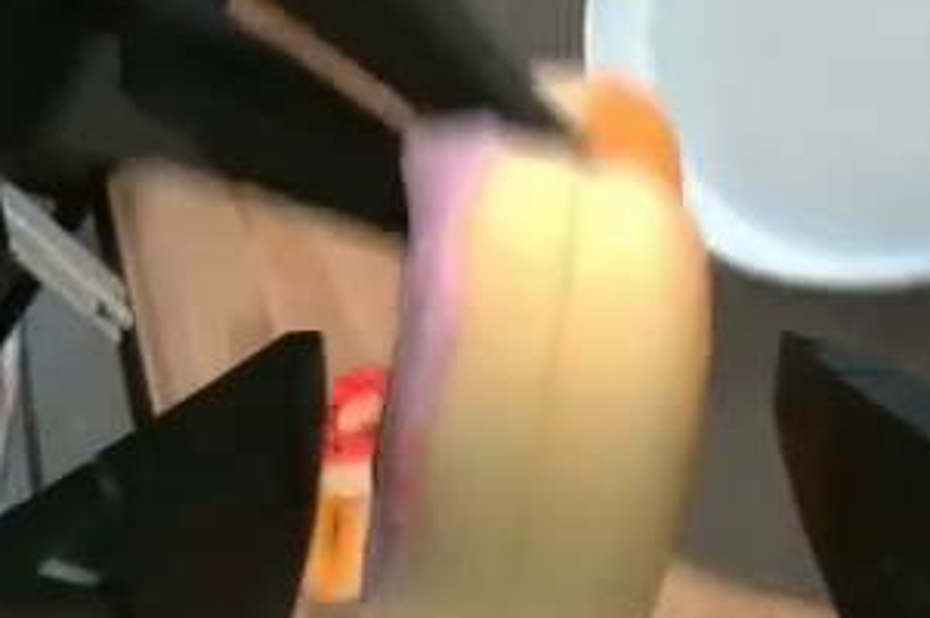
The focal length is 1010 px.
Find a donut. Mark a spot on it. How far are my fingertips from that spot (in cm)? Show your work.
Where the fingertips would meet: pixel (572, 386), depth ≈ 10.9 cm
Donut: pixel (529, 406), depth ≈ 8.9 cm
Forward = object depth − fingertip depth = 8.9 − 10.9 = -2.0 cm
Right of the fingertips ≈ -0.6 cm
Down from the fingertips ≈ -0.2 cm
Distance = √(forward² + right² + down²) = √((-2.0)² + (-0.6)² + (-0.2)²) = 2.1 cm
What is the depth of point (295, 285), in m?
0.43
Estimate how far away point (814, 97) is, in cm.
27.4
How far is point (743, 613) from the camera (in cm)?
25.1
